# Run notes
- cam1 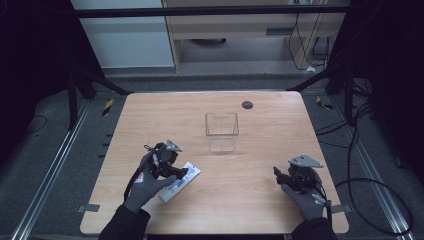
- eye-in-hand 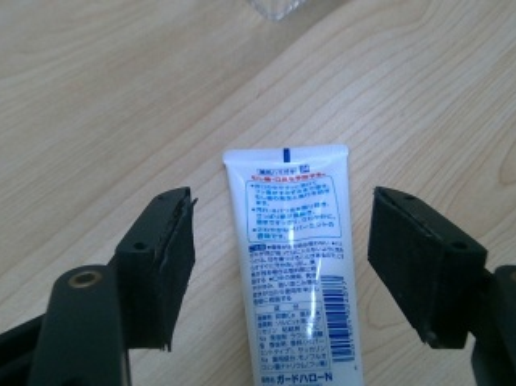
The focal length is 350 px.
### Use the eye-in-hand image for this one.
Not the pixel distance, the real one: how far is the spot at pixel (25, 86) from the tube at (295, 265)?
approximately 179 mm

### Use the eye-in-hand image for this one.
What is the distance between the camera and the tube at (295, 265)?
approximately 143 mm

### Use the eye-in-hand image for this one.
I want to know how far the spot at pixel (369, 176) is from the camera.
approximately 180 mm

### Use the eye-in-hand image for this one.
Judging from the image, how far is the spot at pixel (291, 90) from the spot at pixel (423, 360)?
approximately 147 mm

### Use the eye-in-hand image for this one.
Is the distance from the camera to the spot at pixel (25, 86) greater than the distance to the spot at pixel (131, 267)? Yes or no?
yes

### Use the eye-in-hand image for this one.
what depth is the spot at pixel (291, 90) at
approximately 192 mm

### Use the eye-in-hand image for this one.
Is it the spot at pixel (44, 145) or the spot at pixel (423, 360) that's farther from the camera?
the spot at pixel (44, 145)

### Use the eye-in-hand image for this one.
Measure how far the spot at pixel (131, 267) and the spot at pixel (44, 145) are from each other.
approximately 150 mm

